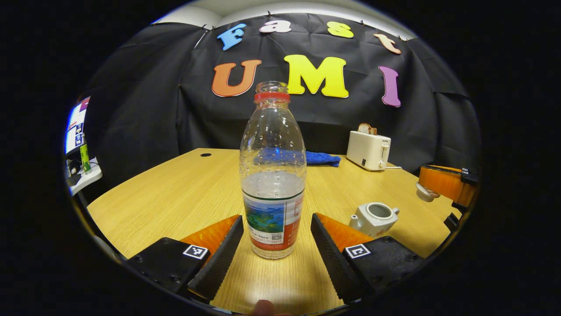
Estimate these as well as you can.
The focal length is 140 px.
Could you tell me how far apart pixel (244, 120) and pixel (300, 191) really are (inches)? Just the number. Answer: 24.5
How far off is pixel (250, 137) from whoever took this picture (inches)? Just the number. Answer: 4.1
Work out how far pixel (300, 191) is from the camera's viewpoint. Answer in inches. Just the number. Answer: 4.5
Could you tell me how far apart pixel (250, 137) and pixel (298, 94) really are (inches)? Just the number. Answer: 23.5
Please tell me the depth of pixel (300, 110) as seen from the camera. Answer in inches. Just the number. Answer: 23.9
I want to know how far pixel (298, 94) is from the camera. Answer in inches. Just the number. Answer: 23.2
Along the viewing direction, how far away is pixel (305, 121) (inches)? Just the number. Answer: 24.2
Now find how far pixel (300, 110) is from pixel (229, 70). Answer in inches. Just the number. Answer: 19.0
